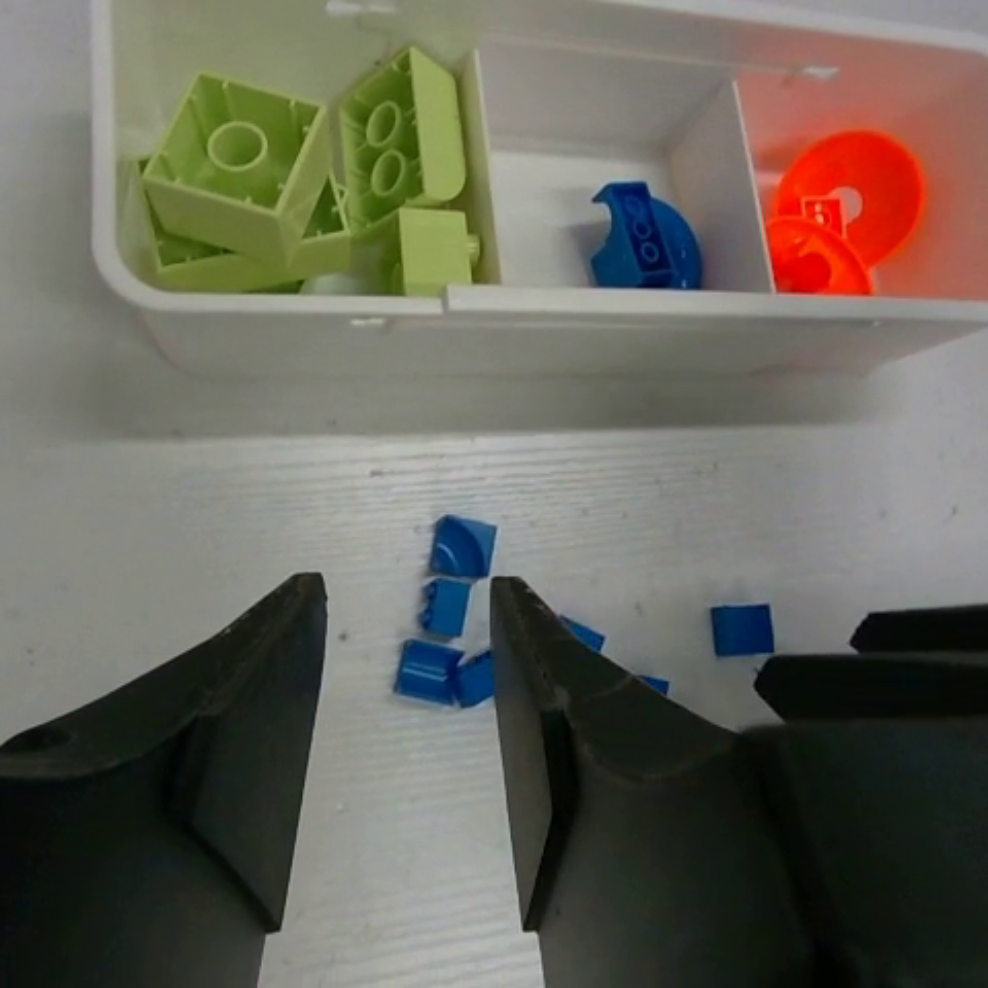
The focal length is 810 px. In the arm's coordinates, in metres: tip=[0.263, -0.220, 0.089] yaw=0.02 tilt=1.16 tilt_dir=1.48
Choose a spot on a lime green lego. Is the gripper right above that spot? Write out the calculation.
Lime green lego: at (400, 124)
Going straight down, the gripper lands at: (353, 634)
Error right in the image ≈ 0.003 m
Error up in the image ≈ 0.139 m
Image right, in the arm's axes = (cos(yaw), sin(yaw)) = (cos(0.02), sin(0.02)) = (1.000, 0.020)
Image up, in the arm's axes = (-sin(yaw), cos(yaw)) = (-0.020, 1.000)
Move = error right × image right + error up × image up = 0.003 × (1.000, 0.020) + 0.139 × (-0.020, 1.000) = (0.000, 0.139) m
New position = tip + move = (0.263, -0.220) + (0.000, 0.139) = (0.263, -0.081) m
Distance to move = √(0.000² + 0.139²) = 0.139 m
Lined up (within 0.02 m)? 0.139 ≥ 0.02, so no
